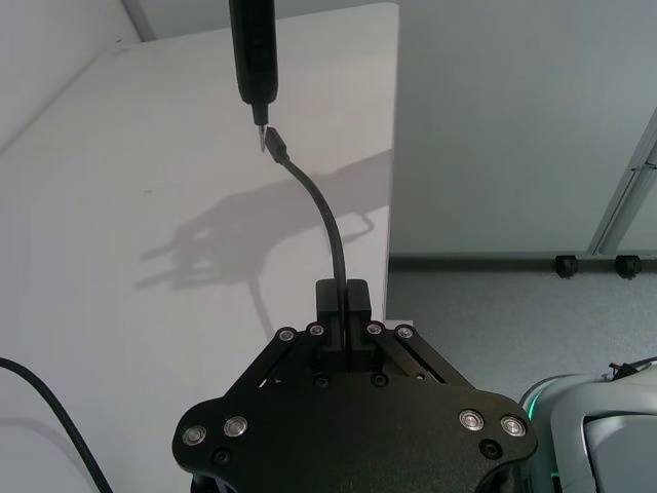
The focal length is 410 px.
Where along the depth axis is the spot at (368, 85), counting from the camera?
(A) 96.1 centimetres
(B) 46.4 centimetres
(B) 46.4 centimetres

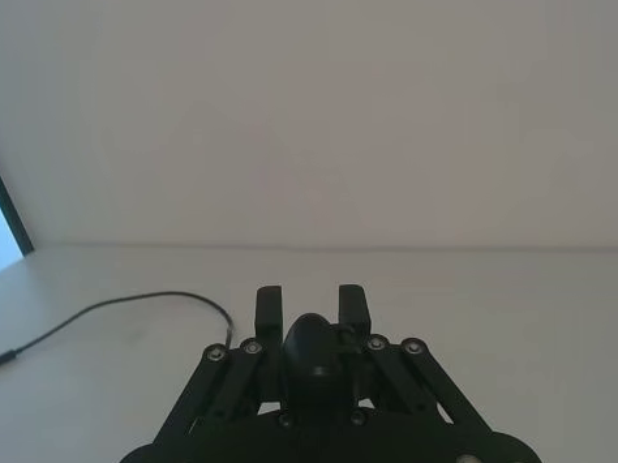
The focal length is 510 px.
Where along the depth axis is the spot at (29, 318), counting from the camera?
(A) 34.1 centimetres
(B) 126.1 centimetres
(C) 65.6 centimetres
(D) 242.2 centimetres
(C) 65.6 centimetres

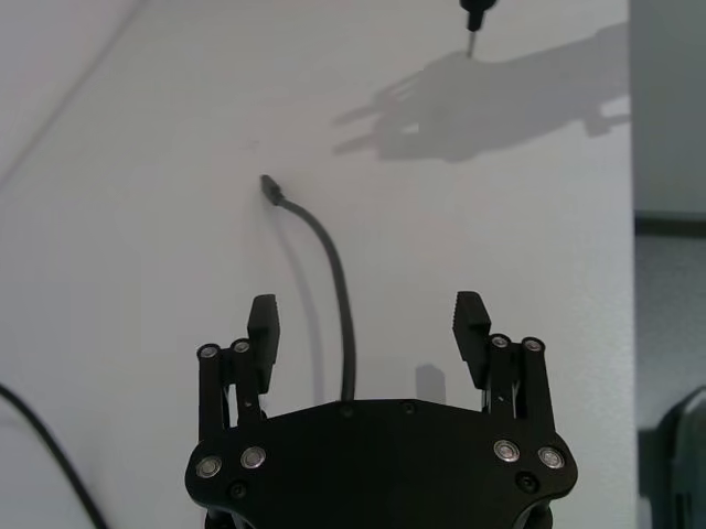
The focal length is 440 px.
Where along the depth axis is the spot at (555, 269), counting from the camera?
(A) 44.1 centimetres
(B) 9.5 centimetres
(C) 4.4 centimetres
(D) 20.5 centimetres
(D) 20.5 centimetres

